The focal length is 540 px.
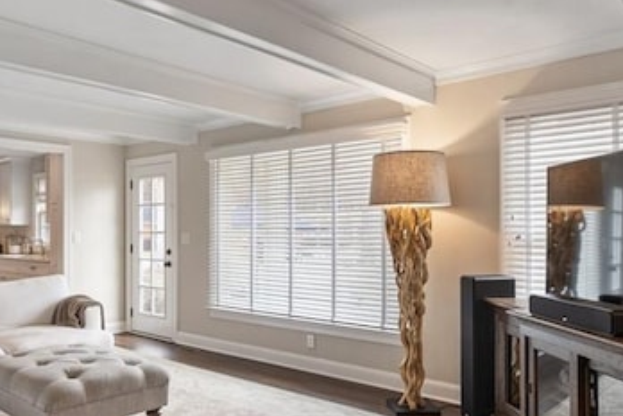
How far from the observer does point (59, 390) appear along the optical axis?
2623mm

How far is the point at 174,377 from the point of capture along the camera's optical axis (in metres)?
4.53

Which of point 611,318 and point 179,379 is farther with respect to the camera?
point 179,379

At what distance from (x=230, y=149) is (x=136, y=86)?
6.02 feet

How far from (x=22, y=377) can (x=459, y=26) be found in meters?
3.17

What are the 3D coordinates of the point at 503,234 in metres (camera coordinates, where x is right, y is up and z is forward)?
(1.33, -0.19, 3.96)

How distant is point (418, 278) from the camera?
153 inches

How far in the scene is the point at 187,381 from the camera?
441 centimetres

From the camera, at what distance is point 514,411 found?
3256mm

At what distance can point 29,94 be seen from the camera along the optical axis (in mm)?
4754

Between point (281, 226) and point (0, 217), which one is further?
point (0, 217)

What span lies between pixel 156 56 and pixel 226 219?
7.40 ft

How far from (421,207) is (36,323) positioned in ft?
10.4

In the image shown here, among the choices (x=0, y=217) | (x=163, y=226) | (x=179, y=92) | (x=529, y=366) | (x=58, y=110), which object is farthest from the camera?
(x=0, y=217)

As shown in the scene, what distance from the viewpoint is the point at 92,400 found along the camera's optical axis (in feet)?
8.92

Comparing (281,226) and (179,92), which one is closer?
(179,92)

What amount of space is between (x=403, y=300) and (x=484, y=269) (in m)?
0.63

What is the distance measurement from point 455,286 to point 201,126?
3253mm

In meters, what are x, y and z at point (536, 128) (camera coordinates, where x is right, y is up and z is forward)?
(1.48, 0.52, 3.85)

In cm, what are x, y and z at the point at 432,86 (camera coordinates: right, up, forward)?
(90, 90, 430)

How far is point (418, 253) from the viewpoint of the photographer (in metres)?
3.90

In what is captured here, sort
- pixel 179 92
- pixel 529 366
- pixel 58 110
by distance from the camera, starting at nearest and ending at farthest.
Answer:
pixel 529 366 < pixel 179 92 < pixel 58 110

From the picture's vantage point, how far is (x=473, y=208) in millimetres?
4115
